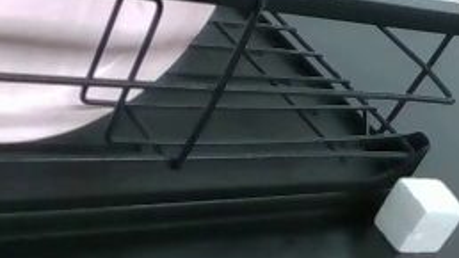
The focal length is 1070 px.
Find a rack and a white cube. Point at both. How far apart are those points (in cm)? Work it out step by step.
Rack: pixel (253, 130), depth ≈ 62.6 cm
White cube: pixel (420, 214), depth ≈ 59.9 cm
Gap across the image ≈ 10.7 cm
Depth gap = 62.6 - 59.9 = 2.7 cm
Straight-line distance = √(gap across the image² + depth gap²) = √(10.7² + 2.7²) = 11.0 cm
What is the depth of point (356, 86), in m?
0.779
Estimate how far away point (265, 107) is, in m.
0.617
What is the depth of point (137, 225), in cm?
50.9
